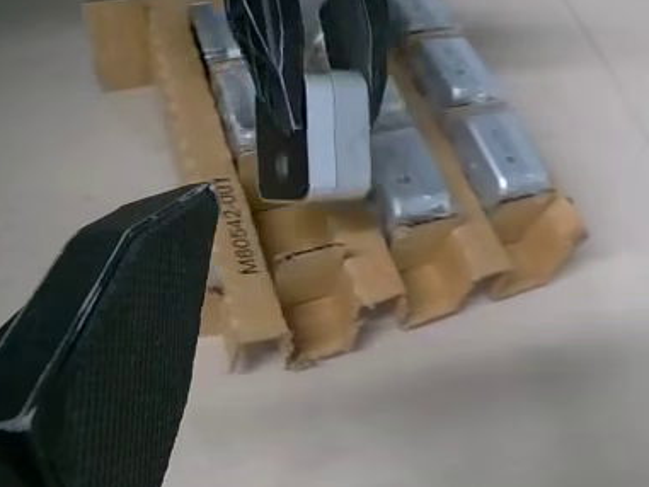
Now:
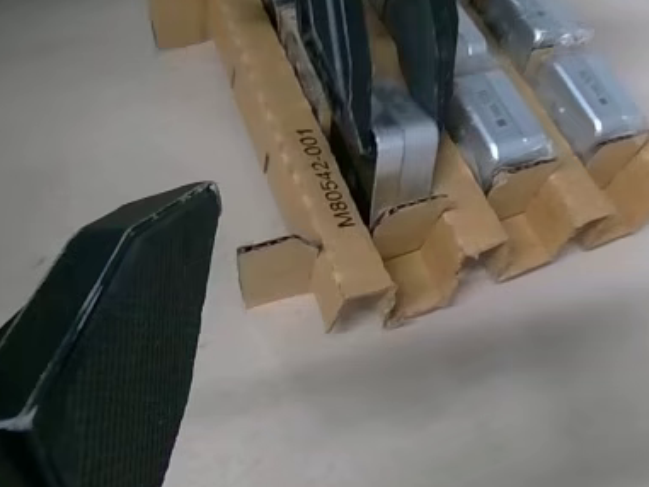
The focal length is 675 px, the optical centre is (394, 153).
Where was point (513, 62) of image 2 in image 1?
[432, 117]
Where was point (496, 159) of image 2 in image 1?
[398, 214]
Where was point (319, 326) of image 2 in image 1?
[222, 367]
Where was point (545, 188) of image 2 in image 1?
[449, 241]
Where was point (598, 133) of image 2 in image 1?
[503, 191]
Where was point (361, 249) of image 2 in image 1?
[261, 295]
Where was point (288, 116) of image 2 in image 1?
[208, 164]
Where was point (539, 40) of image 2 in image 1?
[456, 97]
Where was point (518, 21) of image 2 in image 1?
[439, 78]
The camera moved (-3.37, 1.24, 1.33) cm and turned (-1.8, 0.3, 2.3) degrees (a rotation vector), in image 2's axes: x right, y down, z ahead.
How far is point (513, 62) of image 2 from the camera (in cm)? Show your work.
In image 1: (432, 117)
Lens distortion: small
Corrected for the turn = (432, 117) rotated by (1.8, -0.3, -2.3) degrees = (427, 94)
Disparity in x = 427 - 513 = -86 px
Pixels from centre = 427 - 394 = 33 px
Depth = (focal length * move right - pixels from centre * move ahead) / disparity = (675 * (-3.37) - 33 * 1.33) / (-86) = (-2274.75 - 43.89) / (-86) = -2318.64 / (-86) = 27.0 cm
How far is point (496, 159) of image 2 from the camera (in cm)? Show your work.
In image 1: (398, 214)
Lens distortion: small
Corrected for the turn = (398, 214) rotated by (1.8, -0.3, -2.3) degrees = (396, 193)
Disparity in x = 396 - 496 = -100 px
Pixels from centre = 396 - 394 = 2 px
Depth = (focal length * move right - pixels from centre * move ahead) / disparity = (675 * (-3.37) - 2 * 1.33) / (-100) = (-2274.75 - 2.66) / (-100) = -2277.41 / (-100) = 22.8 cm
